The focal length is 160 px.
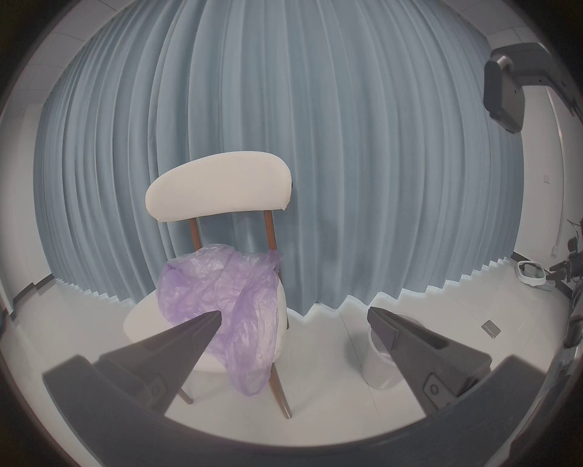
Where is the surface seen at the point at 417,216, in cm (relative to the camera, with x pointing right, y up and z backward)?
(59.7, 8.6, -62.4)

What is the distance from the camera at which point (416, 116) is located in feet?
1.580

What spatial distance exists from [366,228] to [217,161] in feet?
2.188

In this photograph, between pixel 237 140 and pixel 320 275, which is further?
pixel 320 275

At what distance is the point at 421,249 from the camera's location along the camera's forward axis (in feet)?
2.393

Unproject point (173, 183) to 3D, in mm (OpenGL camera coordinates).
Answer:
(-358, 153, -396)

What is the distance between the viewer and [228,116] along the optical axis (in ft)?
1.560

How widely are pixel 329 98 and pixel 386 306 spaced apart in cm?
106.6

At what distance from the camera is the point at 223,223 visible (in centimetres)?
60.9

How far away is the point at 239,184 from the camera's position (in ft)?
1.337

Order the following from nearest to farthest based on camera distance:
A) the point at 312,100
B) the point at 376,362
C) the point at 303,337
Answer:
1. the point at 376,362
2. the point at 312,100
3. the point at 303,337

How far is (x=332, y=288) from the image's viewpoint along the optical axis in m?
0.761

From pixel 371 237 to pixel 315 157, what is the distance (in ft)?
1.463

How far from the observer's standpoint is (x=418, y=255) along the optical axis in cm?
74.5

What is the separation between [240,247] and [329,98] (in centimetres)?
68.9

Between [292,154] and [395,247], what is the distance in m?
0.675

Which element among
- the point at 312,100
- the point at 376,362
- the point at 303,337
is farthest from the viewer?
the point at 303,337

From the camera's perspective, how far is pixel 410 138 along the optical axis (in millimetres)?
537

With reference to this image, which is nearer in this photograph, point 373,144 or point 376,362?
point 376,362

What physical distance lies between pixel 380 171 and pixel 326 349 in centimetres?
80.0

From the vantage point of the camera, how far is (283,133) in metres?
0.507

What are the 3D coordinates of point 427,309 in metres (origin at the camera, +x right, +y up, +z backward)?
(0.792, -0.437, -0.681)

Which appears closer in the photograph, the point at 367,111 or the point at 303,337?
the point at 367,111
